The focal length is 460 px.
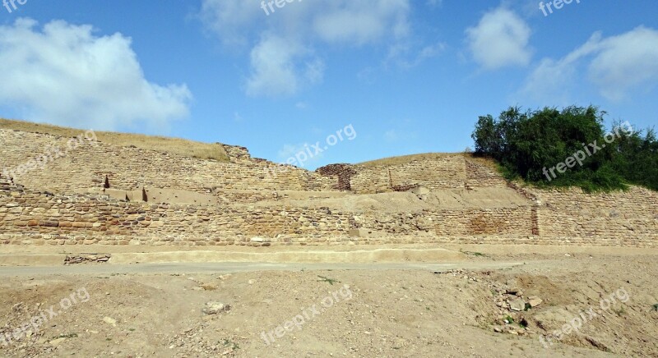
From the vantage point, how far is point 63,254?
13148 millimetres

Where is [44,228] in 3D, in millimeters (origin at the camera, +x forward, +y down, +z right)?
(14391, 1553, -8893)

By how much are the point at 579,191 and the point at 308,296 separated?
95.9 ft

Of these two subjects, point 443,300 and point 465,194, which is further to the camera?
point 465,194

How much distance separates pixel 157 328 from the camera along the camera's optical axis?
7617mm

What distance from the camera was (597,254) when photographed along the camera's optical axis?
2209cm

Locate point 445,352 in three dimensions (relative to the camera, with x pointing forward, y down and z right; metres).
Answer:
(8.26, 3.11, 2.08)

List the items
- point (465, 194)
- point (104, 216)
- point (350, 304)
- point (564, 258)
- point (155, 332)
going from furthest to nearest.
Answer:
1. point (465, 194)
2. point (564, 258)
3. point (104, 216)
4. point (350, 304)
5. point (155, 332)

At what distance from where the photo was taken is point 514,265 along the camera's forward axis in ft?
51.4

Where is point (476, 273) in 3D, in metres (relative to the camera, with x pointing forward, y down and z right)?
(13.51, 2.76, 4.32)

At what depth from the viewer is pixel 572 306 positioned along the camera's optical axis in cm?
1138

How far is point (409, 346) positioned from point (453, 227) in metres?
14.4

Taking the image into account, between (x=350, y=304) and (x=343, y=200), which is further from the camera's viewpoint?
(x=343, y=200)

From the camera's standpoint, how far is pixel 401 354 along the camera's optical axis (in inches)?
316

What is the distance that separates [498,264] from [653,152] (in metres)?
34.4

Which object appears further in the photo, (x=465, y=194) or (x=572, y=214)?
(x=465, y=194)

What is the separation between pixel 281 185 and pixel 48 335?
76.3ft

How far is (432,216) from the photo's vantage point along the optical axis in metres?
21.4

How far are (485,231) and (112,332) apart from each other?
19.7 metres

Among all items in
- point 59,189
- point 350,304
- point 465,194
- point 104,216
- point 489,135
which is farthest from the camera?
point 489,135

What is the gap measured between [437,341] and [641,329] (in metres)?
6.19

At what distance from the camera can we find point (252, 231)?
17.2 meters

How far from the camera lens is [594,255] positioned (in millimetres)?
21312
